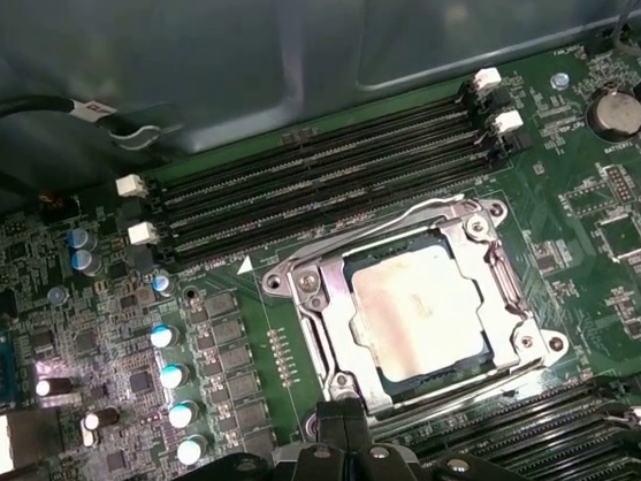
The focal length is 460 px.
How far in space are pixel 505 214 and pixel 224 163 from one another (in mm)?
116

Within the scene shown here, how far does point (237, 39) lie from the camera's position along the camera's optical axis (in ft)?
0.471

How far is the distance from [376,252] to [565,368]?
82 millimetres

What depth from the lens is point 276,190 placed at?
187 millimetres

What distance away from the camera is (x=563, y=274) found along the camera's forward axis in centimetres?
18.0

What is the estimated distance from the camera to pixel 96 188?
0.188 meters

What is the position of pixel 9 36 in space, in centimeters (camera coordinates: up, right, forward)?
(5.3, -8.0, 11.6)

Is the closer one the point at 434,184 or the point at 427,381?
the point at 427,381

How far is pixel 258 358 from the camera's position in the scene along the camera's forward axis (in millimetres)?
170

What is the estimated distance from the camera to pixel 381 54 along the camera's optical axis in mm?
173

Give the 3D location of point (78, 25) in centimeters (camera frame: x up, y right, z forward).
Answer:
(5.7, -6.4, 12.0)

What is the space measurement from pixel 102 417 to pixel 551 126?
0.211m

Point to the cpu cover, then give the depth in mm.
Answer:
(500,299), 171 mm

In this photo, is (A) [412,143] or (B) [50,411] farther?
(A) [412,143]

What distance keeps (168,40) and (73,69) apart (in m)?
0.029

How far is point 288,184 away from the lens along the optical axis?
0.186 metres

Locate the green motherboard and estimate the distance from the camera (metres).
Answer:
(237,342), 0.168 metres

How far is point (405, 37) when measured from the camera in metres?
0.168
